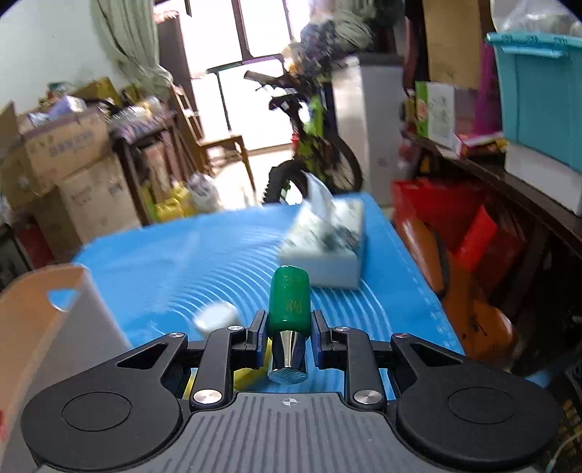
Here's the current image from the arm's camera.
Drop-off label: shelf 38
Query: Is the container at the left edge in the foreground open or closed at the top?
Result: open at the top
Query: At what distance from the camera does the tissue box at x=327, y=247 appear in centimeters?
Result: 28.1
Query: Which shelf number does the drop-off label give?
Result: shelf 38
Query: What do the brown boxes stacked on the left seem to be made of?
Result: cardboard
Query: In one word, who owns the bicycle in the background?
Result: Unknown
